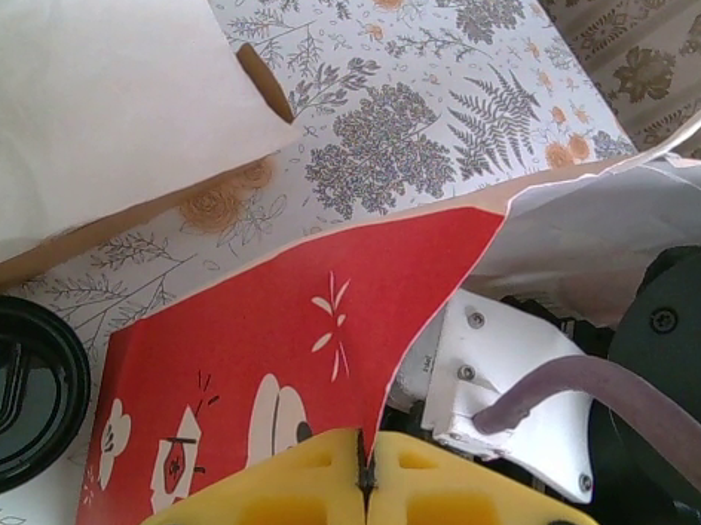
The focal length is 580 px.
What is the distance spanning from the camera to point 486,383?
19.7cm

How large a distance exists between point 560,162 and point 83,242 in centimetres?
45.1

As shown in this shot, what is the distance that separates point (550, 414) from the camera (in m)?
0.200

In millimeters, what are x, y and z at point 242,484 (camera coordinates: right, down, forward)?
(-14, 28, 74)

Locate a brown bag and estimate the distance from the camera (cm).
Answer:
[97, 246], 33.6 cm

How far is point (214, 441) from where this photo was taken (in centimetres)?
15.6

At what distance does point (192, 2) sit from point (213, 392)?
28.7 cm

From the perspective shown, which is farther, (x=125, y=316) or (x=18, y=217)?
(x=125, y=316)

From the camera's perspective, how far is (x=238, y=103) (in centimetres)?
35.1

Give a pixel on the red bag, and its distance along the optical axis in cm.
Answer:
[275,337], 13.9 cm

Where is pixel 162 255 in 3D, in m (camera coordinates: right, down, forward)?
(-0.115, -0.004, 0.353)

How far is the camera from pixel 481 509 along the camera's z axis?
72 millimetres

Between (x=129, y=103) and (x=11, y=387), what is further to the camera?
(x=129, y=103)

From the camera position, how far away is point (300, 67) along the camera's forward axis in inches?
17.71

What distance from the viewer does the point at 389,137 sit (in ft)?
1.552

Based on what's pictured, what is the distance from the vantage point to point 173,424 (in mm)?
186

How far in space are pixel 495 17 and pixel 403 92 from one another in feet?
0.597

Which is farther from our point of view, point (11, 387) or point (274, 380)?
point (11, 387)

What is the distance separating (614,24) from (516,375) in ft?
2.034
